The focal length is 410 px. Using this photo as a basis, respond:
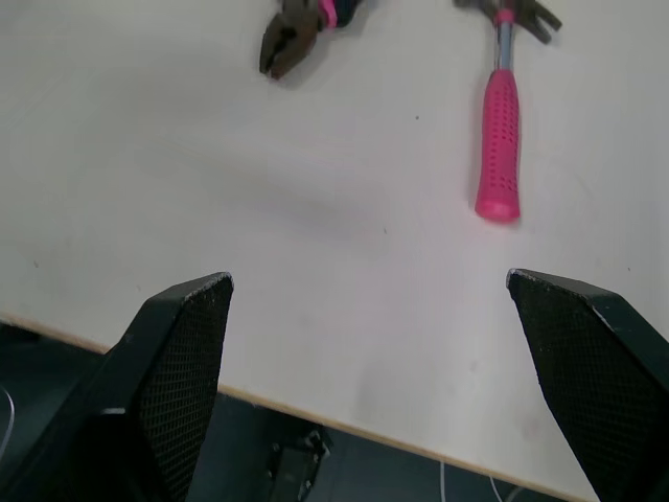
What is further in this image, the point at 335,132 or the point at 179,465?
the point at 335,132

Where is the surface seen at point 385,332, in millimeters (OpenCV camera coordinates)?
(24, 38, 195)

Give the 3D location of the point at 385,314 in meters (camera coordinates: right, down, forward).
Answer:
(0.024, 0.030, 0.198)

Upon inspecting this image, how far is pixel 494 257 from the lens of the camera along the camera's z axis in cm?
21.7

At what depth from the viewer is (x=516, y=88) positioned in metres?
0.256

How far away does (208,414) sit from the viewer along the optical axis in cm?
8.3

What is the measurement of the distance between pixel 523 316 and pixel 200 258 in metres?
0.142

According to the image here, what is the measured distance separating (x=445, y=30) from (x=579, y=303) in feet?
0.805

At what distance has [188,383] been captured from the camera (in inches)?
2.83

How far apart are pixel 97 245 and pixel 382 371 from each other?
0.142 m

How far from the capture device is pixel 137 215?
191 mm

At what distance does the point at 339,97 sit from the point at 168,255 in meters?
0.126

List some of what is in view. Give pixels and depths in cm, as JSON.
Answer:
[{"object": "pliers", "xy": [302, 27], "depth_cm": 23.1}]

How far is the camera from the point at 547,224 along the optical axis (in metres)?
0.228

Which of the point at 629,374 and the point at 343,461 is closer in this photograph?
the point at 629,374

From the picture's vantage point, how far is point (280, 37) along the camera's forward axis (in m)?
0.226

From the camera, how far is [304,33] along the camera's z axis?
9.07 inches

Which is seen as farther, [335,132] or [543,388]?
[335,132]
